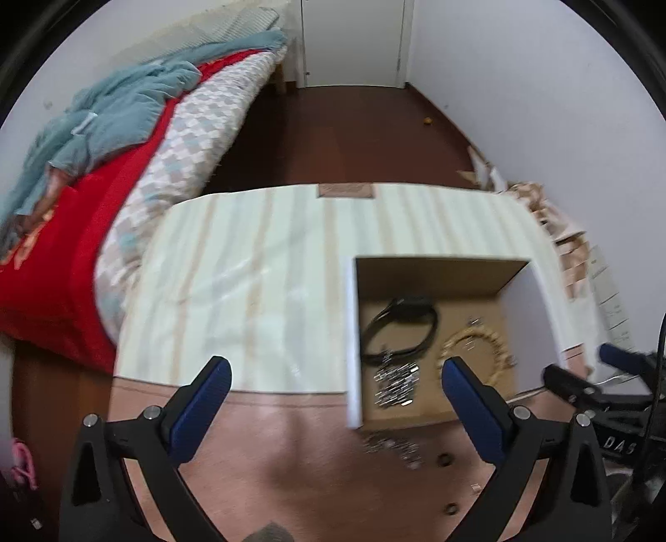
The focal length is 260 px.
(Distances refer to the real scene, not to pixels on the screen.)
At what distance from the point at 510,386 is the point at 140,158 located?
0.652 metres

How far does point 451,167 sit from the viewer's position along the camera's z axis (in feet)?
3.594

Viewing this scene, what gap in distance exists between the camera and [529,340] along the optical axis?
18.6 centimetres

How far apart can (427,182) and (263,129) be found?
3.238 feet

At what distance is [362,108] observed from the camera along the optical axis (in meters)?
1.425

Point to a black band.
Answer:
[400, 329]

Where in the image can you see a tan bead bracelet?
(479,355)

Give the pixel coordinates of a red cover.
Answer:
(83,234)

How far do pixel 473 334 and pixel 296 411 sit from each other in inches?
7.14

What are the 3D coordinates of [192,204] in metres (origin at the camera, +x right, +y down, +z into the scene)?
(-0.206, -0.114, 0.316)

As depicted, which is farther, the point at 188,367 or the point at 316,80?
the point at 316,80

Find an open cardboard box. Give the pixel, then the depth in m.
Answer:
(433, 267), 0.197 m

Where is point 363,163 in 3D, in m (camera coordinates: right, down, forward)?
(0.127, -0.549, 1.076)

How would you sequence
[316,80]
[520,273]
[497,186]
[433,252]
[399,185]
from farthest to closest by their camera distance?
[316,80] > [497,186] > [399,185] > [433,252] > [520,273]

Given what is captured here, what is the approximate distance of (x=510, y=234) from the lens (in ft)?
0.958

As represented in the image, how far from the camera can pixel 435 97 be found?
1.332 m

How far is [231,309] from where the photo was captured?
23.8cm

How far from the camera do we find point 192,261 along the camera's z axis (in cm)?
26.7

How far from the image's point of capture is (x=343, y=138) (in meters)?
1.196

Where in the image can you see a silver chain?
(396, 384)

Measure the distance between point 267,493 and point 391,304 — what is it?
7.81 inches

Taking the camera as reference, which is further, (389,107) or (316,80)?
(316,80)

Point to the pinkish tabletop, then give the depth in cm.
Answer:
[291, 438], 18.2 cm
